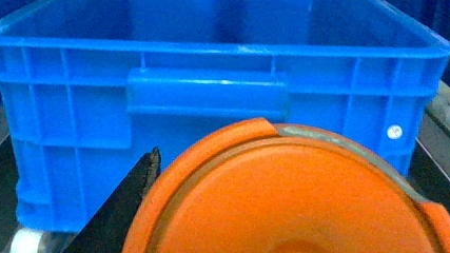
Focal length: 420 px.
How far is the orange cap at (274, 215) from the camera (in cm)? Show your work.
Physical size ≈ 5.0 cm
Edges: (136, 215), (449, 215)
Size in the image = 449 − 136 = 313 px
Distance = focal length × physical size ÷ size in the image = 420 × 5.0 ÷ 313 = 6.7 cm
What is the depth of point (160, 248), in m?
0.09
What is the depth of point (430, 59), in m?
0.27
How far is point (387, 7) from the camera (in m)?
0.39
